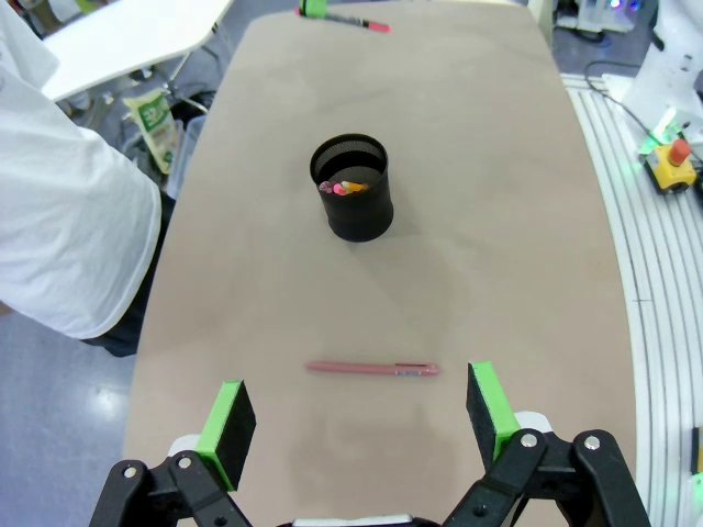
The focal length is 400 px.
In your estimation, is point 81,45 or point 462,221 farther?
point 81,45

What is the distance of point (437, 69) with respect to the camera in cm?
58.5

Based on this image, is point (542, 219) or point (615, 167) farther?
point (615, 167)

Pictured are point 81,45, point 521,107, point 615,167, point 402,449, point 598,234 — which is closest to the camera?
point 402,449

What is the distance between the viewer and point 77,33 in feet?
3.30

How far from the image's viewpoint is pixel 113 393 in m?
1.45

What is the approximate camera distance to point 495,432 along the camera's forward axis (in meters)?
0.10

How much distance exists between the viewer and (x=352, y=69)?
2.008ft

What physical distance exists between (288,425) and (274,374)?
0.06m

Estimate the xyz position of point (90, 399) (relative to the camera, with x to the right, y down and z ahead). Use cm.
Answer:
(-119.1, 56.6, 145.4)

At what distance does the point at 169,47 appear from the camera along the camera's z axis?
757 mm

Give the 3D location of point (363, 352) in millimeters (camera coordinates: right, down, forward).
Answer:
(8, 86, 424)

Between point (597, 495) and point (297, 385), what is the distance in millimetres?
375

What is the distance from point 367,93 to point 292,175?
0.18 metres

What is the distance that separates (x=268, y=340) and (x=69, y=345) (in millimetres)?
1745

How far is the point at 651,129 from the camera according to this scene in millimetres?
603

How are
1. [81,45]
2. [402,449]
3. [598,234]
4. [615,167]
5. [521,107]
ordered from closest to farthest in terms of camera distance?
[402,449]
[598,234]
[521,107]
[615,167]
[81,45]

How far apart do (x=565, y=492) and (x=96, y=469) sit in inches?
74.37

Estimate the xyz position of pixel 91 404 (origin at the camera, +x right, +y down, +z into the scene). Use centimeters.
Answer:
(-118.1, 58.8, 144.4)

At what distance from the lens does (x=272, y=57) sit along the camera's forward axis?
662 millimetres

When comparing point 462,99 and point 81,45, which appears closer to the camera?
point 462,99

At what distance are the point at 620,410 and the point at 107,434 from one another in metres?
1.79

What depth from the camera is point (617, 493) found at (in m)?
0.07
